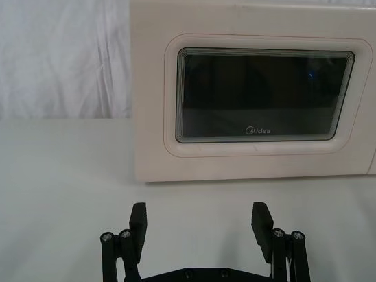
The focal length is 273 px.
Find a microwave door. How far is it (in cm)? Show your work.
Pixel: (264, 91)
Edges: (176, 95), (344, 98)
Size in pixels = sqrt((344 - 176)**2 + (98 - 95)**2) = 168 px
True size ~ 22.9 cm
Distance = focal length * true size / size in pixels = 273 * 22.9 / 168 = 37.2 cm
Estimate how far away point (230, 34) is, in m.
0.31
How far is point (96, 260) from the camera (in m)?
0.29
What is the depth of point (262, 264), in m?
0.28
